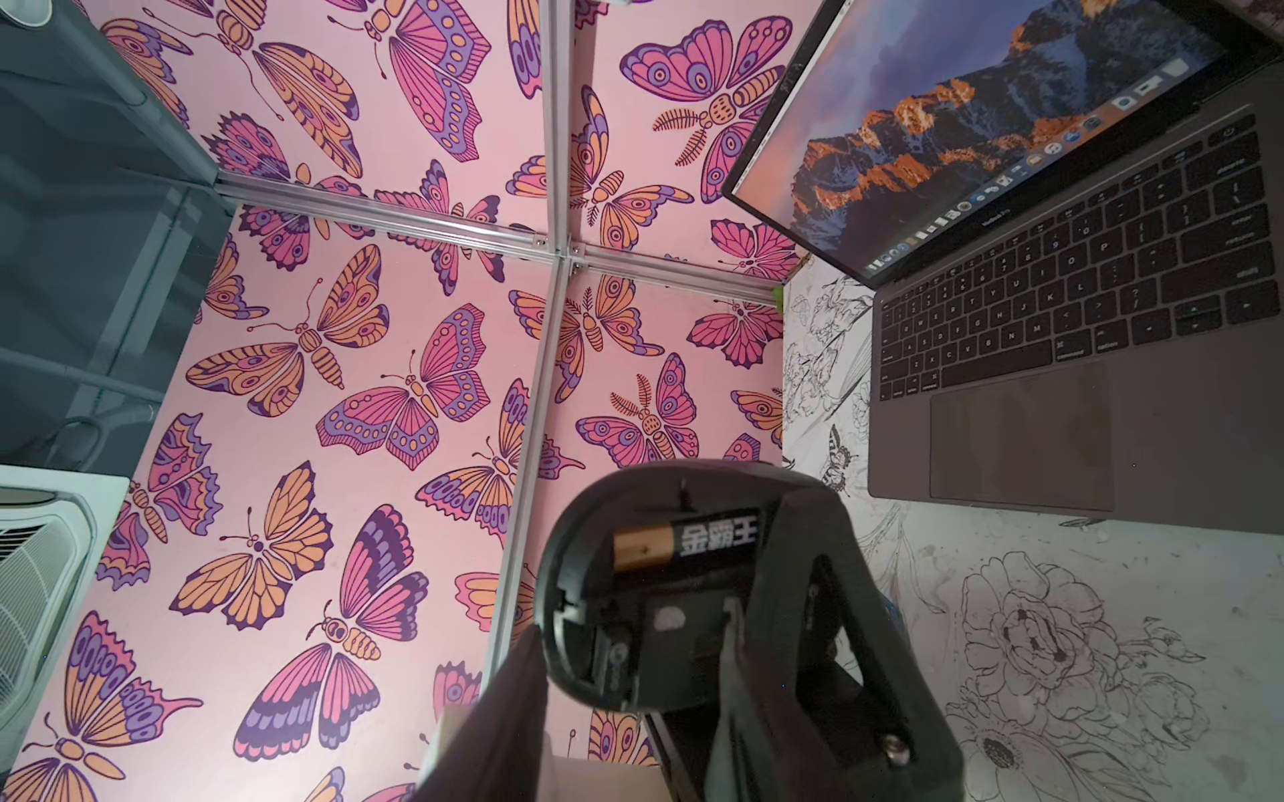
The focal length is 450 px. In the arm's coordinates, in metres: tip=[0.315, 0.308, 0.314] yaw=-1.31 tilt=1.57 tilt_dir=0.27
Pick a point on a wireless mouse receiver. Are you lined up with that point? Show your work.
Wireless mouse receiver: at (614, 656)
Where the gripper would land if it went straight down: right of the picture
Error right in the picture ≈ -0.012 m
Error up in the picture ≈ 0.006 m
Picture right, in the arm's axes = (cos(yaw), sin(yaw)) = (cos(-1.31), sin(-1.31)) = (0.258, -0.966)
Picture up, in the arm's axes = (-sin(yaw), cos(yaw)) = (0.966, 0.258)
Move = error right * picture right + error up * picture up = -0.012 * (0.258, -0.966) + 0.006 * (0.966, 0.258) = (0.003, 0.013) m
Target = tip + move = (0.315, 0.308) + (0.003, 0.013) = (0.318, 0.321) m
Length of the move = sqrt(0.003^2 + 0.013^2) = 0.013 m
Lined up (within 0.02 m)? 0.013 < 0.02, so yes
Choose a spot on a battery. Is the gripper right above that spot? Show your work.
Battery: at (688, 545)
Where the gripper would land if it went straight down: right of the picture
Error right in the picture ≈ 0.008 m (as if seen from straight overhead; perspective puts the point's pixel left of the landing spot)
Error up in the picture ≈ 0.023 m
Picture right, in the arm's axes = (cos(yaw), sin(yaw)) = (cos(-1.31), sin(-1.31)) = (0.258, -0.966)
Picture up, in the arm's axes = (-sin(yaw), cos(yaw)) = (0.966, 0.258)
Move = error right * picture right + error up * picture up = 0.008 * (0.258, -0.966) + 0.023 * (0.966, 0.258) = (0.024, -0.002) m
Target = tip + move = (0.315, 0.308) + (0.024, -0.002) = (0.339, 0.306) m
Length of the move = sqrt(0.024^2 + (-0.002)^2) = 0.024 m
Lined up (within 0.02 m)? 0.024 >= 0.02, so no
